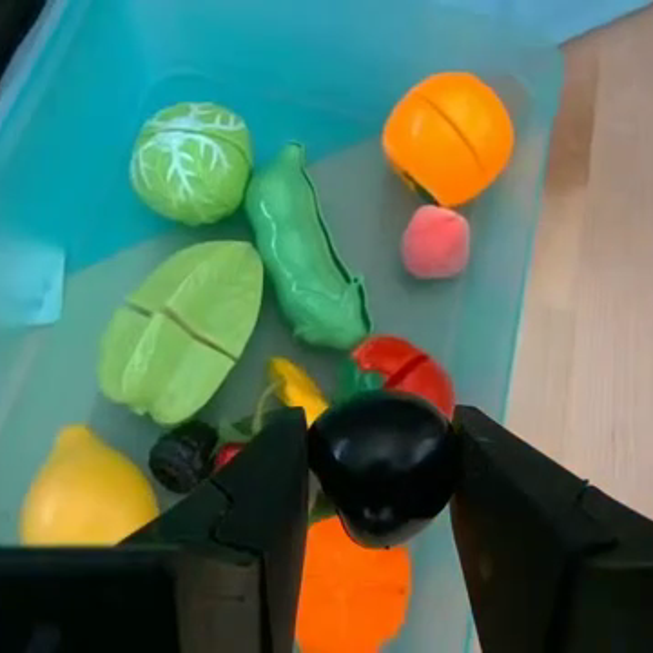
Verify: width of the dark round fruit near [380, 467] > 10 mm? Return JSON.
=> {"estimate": true}
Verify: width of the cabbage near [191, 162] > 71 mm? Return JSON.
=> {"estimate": false}
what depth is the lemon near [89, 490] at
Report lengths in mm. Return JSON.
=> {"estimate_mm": 182}
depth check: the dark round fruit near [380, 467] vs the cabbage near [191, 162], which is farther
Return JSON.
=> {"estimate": "cabbage"}
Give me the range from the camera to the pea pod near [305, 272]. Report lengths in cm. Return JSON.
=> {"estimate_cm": 22.3}
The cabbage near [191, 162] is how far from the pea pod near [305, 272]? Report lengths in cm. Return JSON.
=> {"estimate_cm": 6.1}
